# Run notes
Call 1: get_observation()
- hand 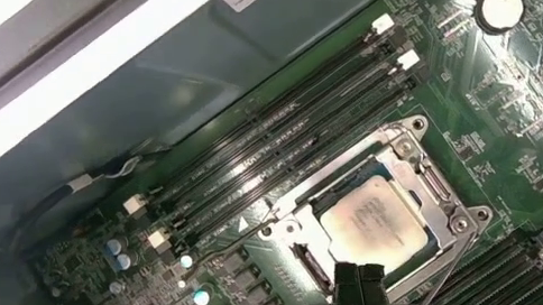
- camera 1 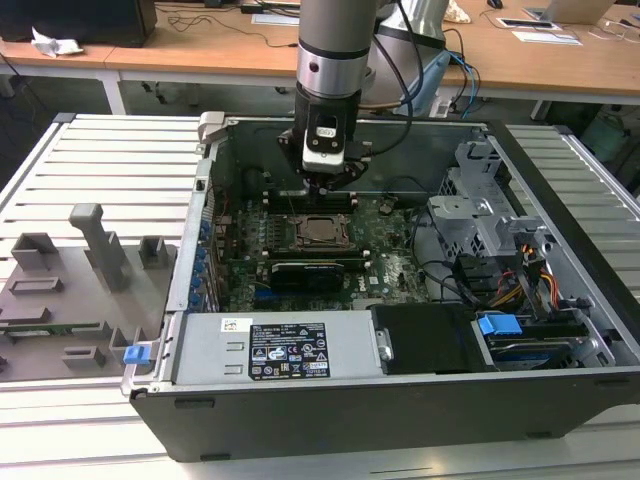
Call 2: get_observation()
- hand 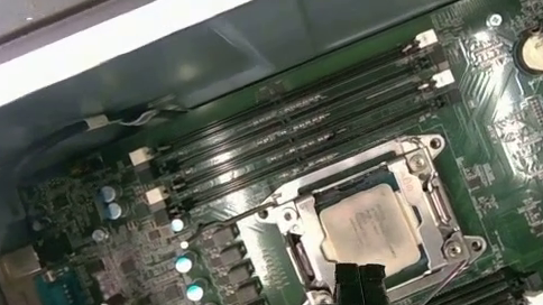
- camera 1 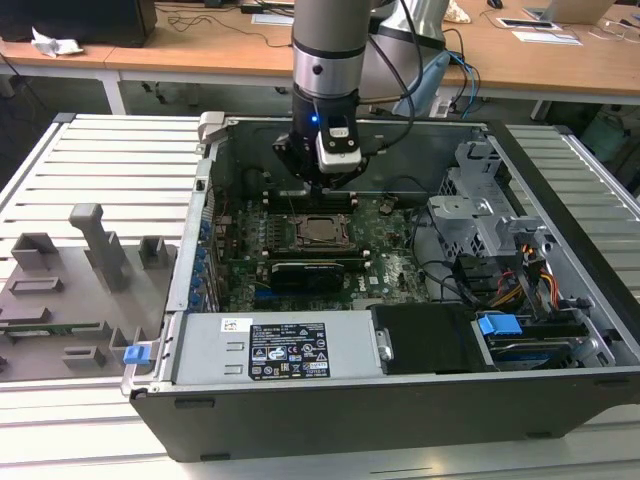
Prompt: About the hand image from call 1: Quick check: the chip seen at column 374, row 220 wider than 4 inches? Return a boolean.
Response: false

